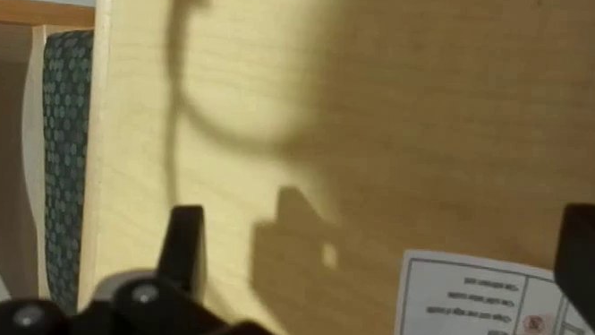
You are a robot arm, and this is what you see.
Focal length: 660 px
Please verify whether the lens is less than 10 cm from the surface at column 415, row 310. Nope.
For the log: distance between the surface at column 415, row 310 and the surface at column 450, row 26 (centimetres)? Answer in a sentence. A straight line from the surface at column 415, row 310 to the surface at column 450, row 26 would be 9.2 cm long.
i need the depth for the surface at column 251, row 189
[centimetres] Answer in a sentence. The surface at column 251, row 189 lies at roughly 25.7 cm from the camera.
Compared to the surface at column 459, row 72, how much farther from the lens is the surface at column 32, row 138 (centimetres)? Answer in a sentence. The front-to-back separation from the surface at column 459, row 72 back to the surface at column 32, row 138 is 70.9 cm.
